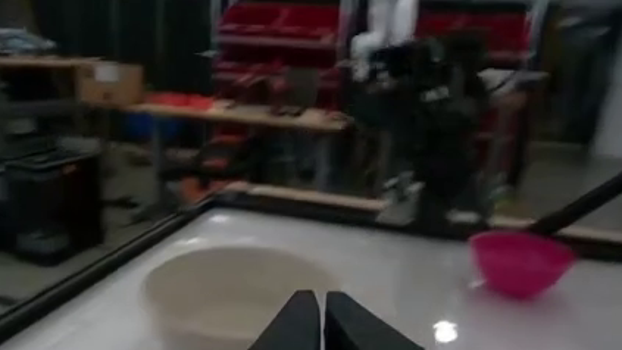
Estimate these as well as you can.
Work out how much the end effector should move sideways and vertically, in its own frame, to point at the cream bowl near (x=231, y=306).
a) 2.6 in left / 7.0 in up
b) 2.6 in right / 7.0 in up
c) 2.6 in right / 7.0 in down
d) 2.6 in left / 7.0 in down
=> d)
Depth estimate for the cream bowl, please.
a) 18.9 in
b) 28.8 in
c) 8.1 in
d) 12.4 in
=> a)
